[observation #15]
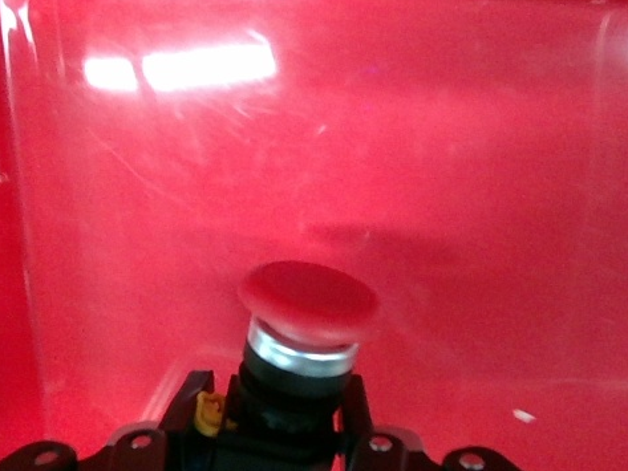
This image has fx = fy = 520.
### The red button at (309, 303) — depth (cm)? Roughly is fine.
About 13 centimetres.

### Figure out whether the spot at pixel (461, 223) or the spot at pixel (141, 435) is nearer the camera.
The spot at pixel (141, 435) is closer to the camera.

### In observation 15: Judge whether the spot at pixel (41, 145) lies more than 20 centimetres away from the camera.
no

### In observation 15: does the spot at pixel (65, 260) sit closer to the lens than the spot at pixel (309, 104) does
no

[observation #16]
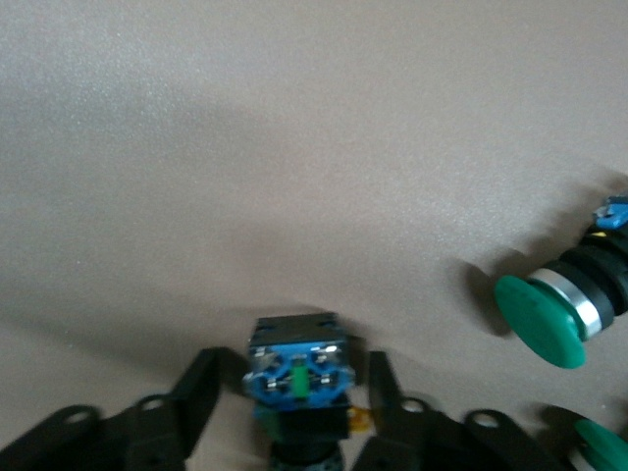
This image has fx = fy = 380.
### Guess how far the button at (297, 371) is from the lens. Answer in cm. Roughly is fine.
It's roughly 13 centimetres from the lens.

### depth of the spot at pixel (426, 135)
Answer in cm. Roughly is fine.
It's 14 centimetres away.

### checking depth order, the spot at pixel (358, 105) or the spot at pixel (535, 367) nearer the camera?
The spot at pixel (358, 105) sits closer.

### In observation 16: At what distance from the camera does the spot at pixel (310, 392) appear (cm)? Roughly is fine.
I'd estimate 13 centimetres.

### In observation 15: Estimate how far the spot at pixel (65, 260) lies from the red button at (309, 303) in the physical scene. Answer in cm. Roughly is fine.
Straight line: 11 centimetres.

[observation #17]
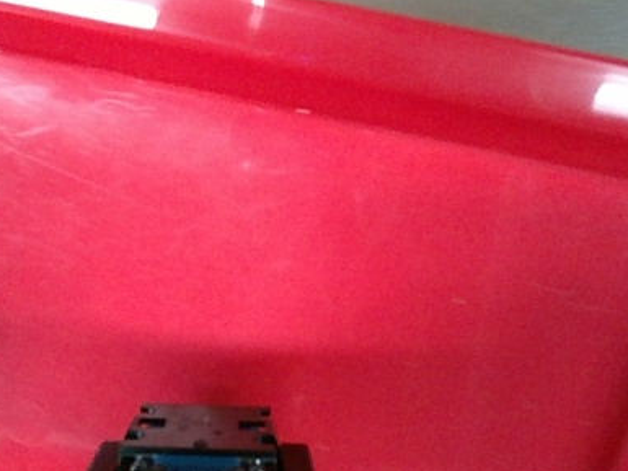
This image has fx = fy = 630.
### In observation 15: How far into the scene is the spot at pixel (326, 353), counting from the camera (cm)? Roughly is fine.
About 13 centimetres.

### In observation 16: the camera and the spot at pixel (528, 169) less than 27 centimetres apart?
yes

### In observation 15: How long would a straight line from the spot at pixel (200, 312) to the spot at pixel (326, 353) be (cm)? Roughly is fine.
It's about 7 centimetres.

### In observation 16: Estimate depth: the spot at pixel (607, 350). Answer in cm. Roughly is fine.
16 centimetres.

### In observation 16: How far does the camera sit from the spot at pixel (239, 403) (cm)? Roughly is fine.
It's 16 centimetres away.

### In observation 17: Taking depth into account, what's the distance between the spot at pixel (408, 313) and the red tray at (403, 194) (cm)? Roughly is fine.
It comes to 3 centimetres.

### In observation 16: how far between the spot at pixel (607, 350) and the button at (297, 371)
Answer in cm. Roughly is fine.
Around 14 centimetres.

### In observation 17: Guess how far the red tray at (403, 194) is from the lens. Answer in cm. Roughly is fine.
Depth: 16 centimetres.

